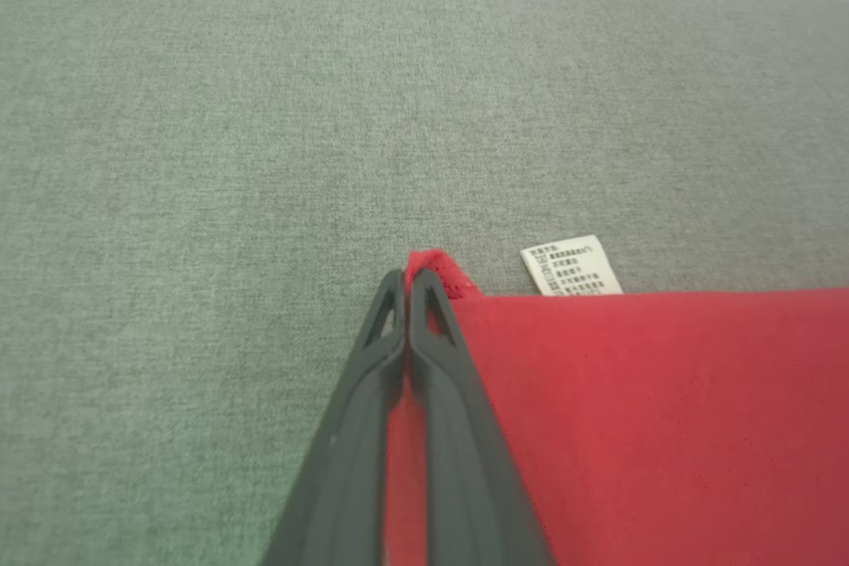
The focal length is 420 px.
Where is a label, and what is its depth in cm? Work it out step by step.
Position in the image: (570, 267)
Edge pixels: (566, 240), (575, 295)
Size in pixels = √((575 - 566)² + (295 - 240)²) = 56 px
Physical size ≈ 1.7 cm
Distance from the camera = focal length × physical size / size in pixels = 420 × 1.7 / 56 = 12.8 cm
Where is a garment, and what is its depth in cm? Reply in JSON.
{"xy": [728, 419], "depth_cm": 10.7}
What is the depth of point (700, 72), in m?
0.17
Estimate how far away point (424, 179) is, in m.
0.13
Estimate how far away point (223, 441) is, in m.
0.10
